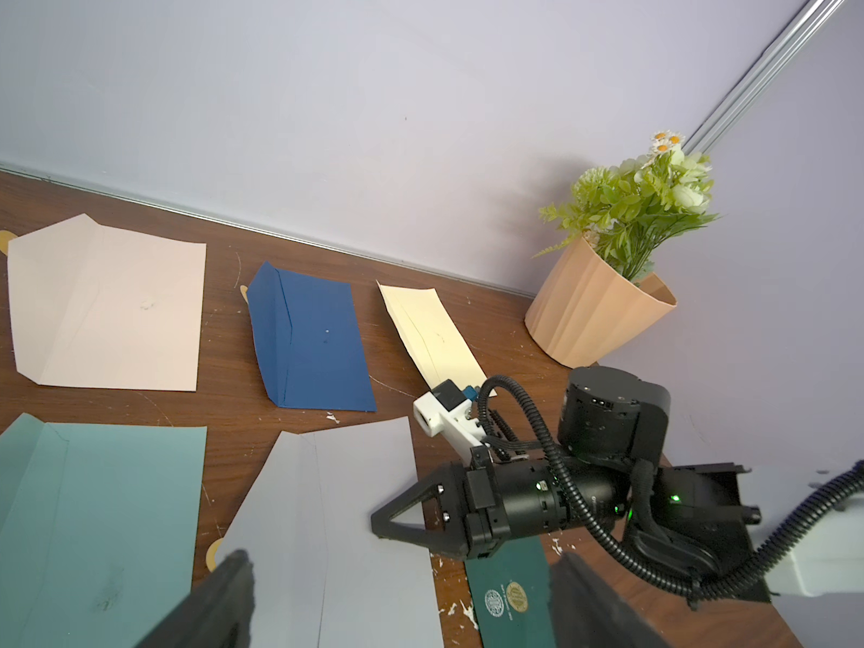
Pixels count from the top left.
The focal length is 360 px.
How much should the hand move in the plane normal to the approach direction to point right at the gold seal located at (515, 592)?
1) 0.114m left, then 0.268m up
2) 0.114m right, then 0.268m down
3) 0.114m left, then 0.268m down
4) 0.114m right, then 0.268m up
2) 0.114m right, then 0.268m down
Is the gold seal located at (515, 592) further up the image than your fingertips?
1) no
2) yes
1) no
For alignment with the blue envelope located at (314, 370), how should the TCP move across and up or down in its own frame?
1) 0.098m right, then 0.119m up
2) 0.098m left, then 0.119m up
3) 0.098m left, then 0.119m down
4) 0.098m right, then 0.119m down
3) 0.098m left, then 0.119m down
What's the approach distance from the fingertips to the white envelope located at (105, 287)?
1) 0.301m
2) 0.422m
1) 0.301m
